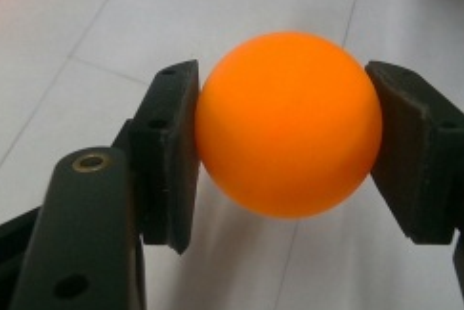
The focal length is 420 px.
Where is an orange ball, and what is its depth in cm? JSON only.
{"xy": [287, 127], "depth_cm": 7.0}
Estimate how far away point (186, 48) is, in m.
0.155
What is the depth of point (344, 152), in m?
0.073
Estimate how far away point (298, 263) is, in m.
0.128
